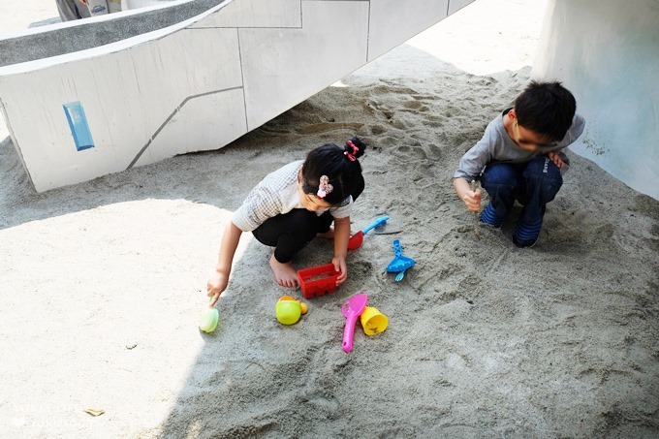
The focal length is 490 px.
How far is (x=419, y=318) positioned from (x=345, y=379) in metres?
0.40

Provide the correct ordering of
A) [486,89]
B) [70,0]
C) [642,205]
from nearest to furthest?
[642,205], [486,89], [70,0]

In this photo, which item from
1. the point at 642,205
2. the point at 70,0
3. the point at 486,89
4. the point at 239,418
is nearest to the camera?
the point at 239,418

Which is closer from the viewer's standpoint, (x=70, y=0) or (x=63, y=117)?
(x=63, y=117)

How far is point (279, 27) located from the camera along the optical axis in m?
2.78

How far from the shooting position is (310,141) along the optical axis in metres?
3.12

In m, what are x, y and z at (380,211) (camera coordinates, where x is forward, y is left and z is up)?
(2.46, -0.26, 0.04)

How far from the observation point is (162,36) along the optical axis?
2623 millimetres

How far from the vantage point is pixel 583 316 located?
5.98 ft

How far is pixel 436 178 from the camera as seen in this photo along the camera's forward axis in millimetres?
2699

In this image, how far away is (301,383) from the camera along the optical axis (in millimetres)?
1598

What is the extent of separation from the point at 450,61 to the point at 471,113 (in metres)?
1.32

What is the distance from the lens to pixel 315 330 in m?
1.80

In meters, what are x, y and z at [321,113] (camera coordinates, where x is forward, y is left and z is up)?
(3.49, 0.06, 0.76)

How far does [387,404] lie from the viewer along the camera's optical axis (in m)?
1.54

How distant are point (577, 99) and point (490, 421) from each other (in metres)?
2.11

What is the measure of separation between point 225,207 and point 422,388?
139 centimetres

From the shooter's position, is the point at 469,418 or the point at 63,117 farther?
the point at 63,117

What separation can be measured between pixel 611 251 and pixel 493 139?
0.73 meters

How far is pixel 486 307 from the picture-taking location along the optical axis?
188 centimetres

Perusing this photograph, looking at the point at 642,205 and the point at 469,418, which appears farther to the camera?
the point at 642,205

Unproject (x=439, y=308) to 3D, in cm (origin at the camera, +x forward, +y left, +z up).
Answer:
(188, -43, -34)

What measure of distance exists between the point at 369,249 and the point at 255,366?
786 millimetres
